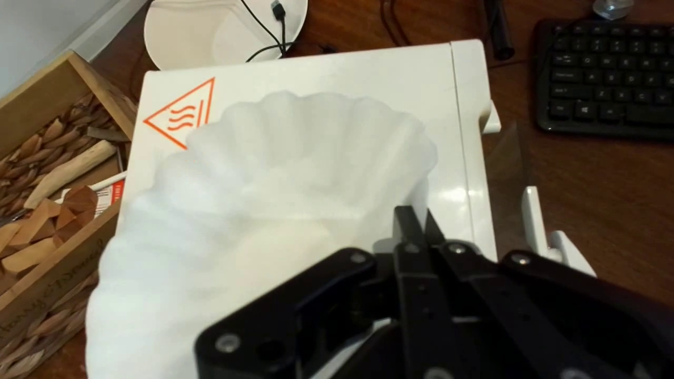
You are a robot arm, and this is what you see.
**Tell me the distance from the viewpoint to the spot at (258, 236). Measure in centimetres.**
Depth: 18.9 cm.

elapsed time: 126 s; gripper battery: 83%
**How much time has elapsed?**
126 s

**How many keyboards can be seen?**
One

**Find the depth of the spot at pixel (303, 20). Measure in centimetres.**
Roughly 49.7 cm from the viewpoint.

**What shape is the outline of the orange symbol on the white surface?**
A triangle

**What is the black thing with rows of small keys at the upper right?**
A keyboard

